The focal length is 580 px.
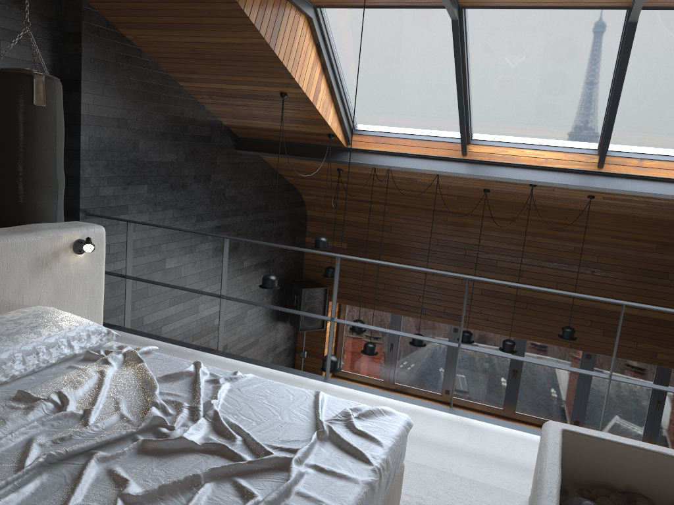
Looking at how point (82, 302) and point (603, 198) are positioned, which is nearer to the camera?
point (82, 302)

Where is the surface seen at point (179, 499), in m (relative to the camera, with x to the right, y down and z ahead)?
(-0.46, 0.72, 1.69)

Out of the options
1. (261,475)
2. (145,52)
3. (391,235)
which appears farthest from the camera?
(391,235)

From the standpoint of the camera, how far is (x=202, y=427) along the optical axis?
2084mm

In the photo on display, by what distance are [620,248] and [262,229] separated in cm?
469

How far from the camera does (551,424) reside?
2520 mm

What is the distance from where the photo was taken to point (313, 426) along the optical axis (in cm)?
220

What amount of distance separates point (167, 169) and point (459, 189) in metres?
3.41

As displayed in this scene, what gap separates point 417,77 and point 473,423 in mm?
3397

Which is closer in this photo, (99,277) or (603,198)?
(99,277)

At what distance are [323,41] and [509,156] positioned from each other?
7.15ft

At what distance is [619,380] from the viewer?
140 inches

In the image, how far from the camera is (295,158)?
22.2 ft

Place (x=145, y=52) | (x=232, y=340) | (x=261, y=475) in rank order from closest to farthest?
(x=261, y=475)
(x=145, y=52)
(x=232, y=340)

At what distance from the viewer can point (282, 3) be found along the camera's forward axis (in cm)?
473

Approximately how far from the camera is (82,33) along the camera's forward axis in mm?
4634

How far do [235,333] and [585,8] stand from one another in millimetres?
5407

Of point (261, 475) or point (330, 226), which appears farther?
point (330, 226)

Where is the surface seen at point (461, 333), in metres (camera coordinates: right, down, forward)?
(0.83, 0.55, 3.89)

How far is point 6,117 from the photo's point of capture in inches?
141

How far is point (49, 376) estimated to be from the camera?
7.93 feet

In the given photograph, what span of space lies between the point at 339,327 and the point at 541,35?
603 cm

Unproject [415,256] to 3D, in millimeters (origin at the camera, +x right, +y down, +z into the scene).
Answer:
(1166, 72, 8655)
